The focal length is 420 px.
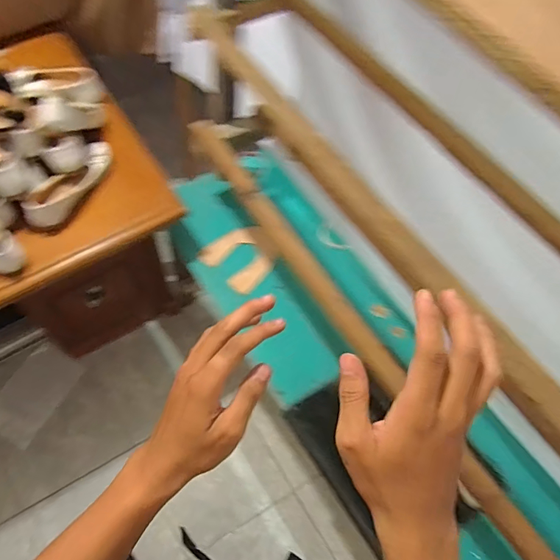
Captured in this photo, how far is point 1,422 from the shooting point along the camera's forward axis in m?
1.305

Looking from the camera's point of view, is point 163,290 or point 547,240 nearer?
point 547,240

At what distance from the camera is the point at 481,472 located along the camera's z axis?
2.192ft

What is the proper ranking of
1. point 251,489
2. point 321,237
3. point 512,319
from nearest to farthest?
point 512,319
point 321,237
point 251,489

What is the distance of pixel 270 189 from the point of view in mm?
1145

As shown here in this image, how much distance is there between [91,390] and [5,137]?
92.7cm

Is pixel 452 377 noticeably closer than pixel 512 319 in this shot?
Yes

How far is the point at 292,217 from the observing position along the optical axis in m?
1.135

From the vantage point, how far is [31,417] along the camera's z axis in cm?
133.6

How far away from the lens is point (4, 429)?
4.280 ft

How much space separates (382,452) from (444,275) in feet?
1.092

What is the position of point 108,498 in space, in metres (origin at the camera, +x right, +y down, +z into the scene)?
(-0.150, 0.191, 0.329)

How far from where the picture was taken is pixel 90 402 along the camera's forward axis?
1.423m

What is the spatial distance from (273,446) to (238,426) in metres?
1.131

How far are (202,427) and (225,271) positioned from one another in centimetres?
72.0

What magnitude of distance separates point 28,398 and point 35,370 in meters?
0.102

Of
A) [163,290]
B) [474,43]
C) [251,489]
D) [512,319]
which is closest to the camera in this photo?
[474,43]

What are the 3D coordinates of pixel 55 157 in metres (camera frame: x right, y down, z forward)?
(-0.481, -0.254, 0.876)

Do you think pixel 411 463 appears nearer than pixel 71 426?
Yes

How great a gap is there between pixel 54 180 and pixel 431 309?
84.6 cm

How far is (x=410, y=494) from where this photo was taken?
283 mm

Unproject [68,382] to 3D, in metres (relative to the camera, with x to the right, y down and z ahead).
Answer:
(-0.763, 0.372, 1.392)

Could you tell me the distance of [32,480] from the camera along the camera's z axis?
1296mm
